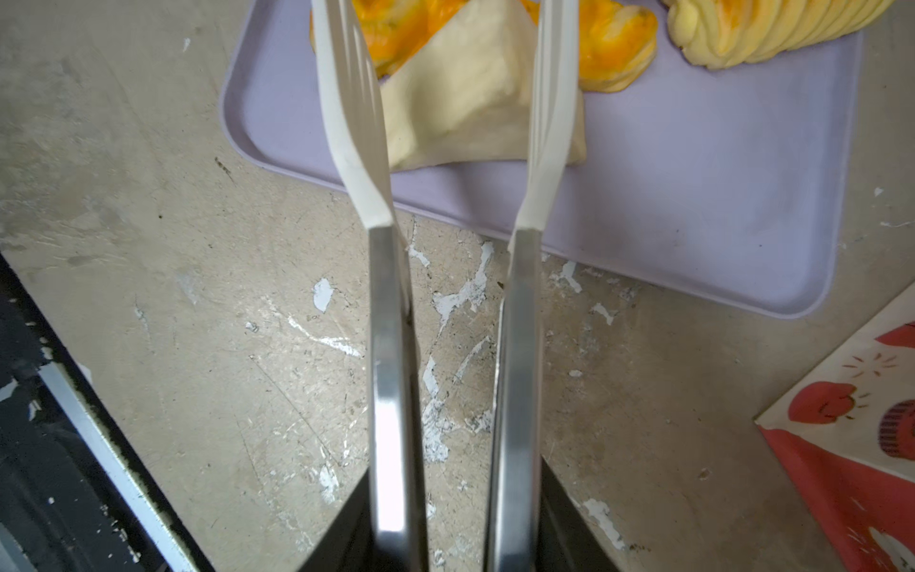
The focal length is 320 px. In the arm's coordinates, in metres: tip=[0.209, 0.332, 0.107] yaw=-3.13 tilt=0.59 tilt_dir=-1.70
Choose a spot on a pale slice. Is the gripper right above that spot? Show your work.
Pale slice: at (455, 100)
Going straight down, the gripper lands at: (441, 398)
Gap right in the picture ≈ 0.002 m
Gap up in the picture ≈ 0.133 m
Picture right, in the arm's axes = (cos(yaw), sin(yaw)) = (cos(-3.13), sin(-3.13)) = (-1.000, -0.012)
Picture up, in the arm's axes = (-sin(yaw), cos(yaw)) = (0.012, -1.000)
Move = gap right × picture right + gap up × picture up = 0.002 × (-1.000, -0.012) + 0.133 × (0.012, -1.000) = (0.000, -0.133) m
Goal = tip + move = (0.209, 0.332) + (0.000, -0.133) = (0.209, 0.199) m
Length of the move = √(0.000² + (-0.133)²) = 0.133 m
Lined up (within 0.02 m)? 0.133 ≥ 0.02, so no
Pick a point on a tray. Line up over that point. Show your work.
Tray: at (700, 201)
Going straight down, the gripper lands at: (441, 398)
Gap right in the picture ≈ 0.167 m
Gap up in the picture ≈ 0.117 m
Picture right, in the arm's axes = (cos(yaw), sin(yaw)) = (cos(-3.13), sin(-3.13)) = (-1.000, -0.012)
Picture up, in the arm's axes = (-sin(yaw), cos(yaw)) = (0.012, -1.000)
Move = gap right × picture right + gap up × picture up = 0.167 × (-1.000, -0.012) + 0.117 × (0.012, -1.000) = (-0.166, -0.119) m
Goal = tip + move = (0.209, 0.332) + (-0.166, -0.119) = (0.043, 0.213) m
Length of the move = √((-0.166)² + (-0.119)²) = 0.204 m
Lined up to begin with (within 0.02 m)? 0.204 ≥ 0.02, so no
